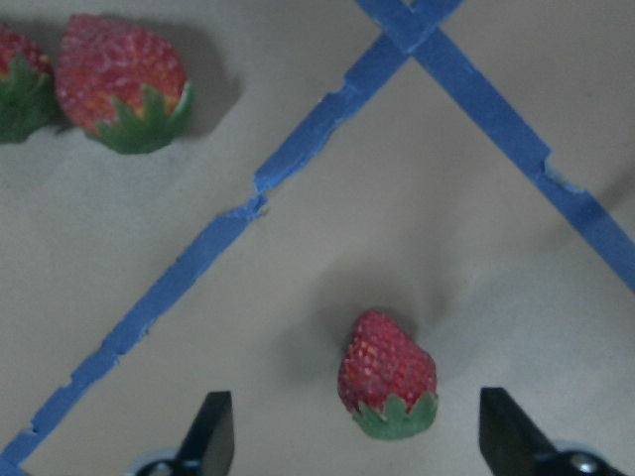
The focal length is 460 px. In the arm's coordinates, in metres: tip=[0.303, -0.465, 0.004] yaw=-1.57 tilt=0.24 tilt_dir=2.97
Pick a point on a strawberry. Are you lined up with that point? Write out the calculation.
Strawberry: at (387, 379)
Spot straight below the gripper: (354, 405)
Offset right in the image: about 0.009 m
Offset up in the image: about 0.023 m
Image right, in the arm's axes = (cos(yaw), sin(yaw)) = (cos(-1.57), sin(-1.57)) = (0.001, -1.000)
Image up, in the arm's axes = (-sin(yaw), cos(yaw)) = (1.000, 0.001)
Move = offset right * image right + offset up * image up = 0.009 * (0.001, -1.000) + 0.023 * (1.000, 0.001) = (0.023, -0.009) m
Goal = tip + move = (0.303, -0.465) + (0.023, -0.009) = (0.326, -0.474) m
Distance to move = sqrt(0.023^2 + (-0.009)^2) = 0.025 m
Lined up (within 0.02 m)? 0.025 >= 0.02, so no
